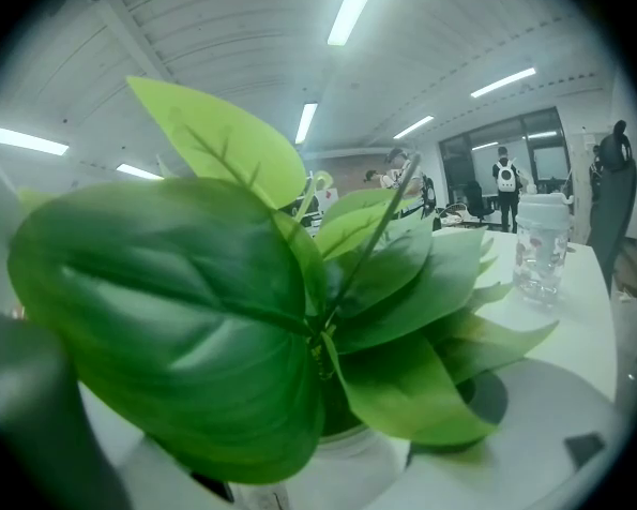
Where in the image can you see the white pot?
[336, 467]

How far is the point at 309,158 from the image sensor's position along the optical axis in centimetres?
382.3

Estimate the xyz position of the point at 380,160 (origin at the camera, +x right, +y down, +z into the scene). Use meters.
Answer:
(1.870, -2.835, 4.304)

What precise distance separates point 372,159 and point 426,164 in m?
1.714

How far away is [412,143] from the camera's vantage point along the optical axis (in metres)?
4.050

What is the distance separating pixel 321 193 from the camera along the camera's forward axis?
12.026 feet

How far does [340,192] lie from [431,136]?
3.358 metres

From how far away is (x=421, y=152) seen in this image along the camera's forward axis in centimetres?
402.7

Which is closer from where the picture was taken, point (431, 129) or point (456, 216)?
point (456, 216)

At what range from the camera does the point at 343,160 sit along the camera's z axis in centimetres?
406.3

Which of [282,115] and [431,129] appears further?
[431,129]

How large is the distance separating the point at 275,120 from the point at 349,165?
7.807 ft

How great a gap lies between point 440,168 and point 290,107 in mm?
4362

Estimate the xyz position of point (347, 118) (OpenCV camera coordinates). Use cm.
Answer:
(63.1, -287.9, 281.0)

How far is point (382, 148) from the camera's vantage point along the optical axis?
4.178 metres

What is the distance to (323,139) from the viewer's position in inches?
140.32

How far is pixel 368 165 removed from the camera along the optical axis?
4.269 m
